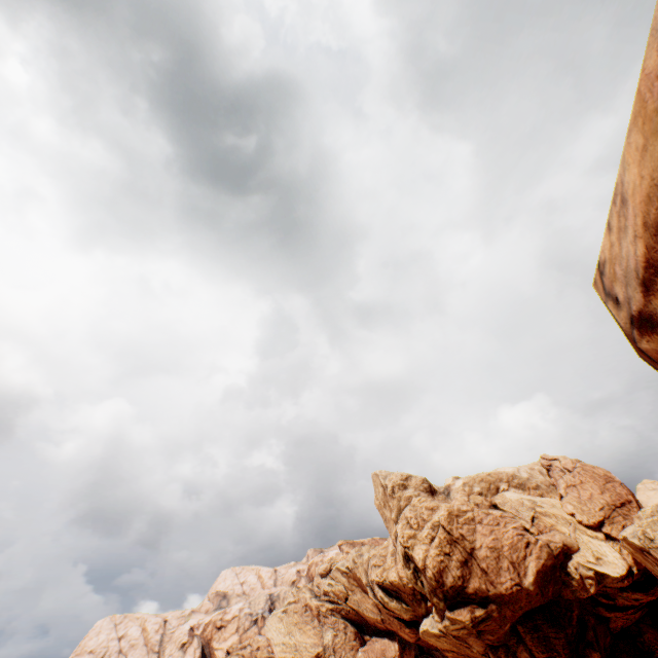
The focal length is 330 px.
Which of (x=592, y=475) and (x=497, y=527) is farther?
(x=592, y=475)

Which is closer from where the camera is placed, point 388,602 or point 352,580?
point 388,602

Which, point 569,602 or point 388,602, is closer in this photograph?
point 569,602

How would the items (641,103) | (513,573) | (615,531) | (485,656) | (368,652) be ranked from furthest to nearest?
(368,652) → (485,656) → (615,531) → (513,573) → (641,103)

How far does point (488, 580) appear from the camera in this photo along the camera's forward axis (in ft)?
157

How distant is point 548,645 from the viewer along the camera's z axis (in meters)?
48.2

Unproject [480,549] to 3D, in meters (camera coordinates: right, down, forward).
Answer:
(22.87, 33.26, 49.62)

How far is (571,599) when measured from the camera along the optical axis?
4994cm

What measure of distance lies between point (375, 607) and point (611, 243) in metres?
96.9

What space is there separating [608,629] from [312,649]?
62533 millimetres

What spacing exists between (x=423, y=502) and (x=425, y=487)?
6973mm

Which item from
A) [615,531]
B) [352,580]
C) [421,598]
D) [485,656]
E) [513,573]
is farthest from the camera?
[352,580]

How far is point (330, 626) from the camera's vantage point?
79562 millimetres

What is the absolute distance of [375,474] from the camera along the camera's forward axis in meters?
74.3

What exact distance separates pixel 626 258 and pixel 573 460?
268ft

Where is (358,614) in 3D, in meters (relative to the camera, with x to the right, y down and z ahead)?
(7.11, 69.21, 79.81)

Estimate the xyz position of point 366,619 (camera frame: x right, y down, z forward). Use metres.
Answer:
(9.08, 70.24, 79.56)

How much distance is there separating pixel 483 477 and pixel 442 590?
77.7 ft

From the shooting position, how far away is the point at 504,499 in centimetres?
5981

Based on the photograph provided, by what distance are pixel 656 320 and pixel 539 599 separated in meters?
66.0

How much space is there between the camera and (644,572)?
1934 inches

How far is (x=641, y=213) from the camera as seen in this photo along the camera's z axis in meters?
2.68

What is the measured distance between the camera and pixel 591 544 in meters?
51.3
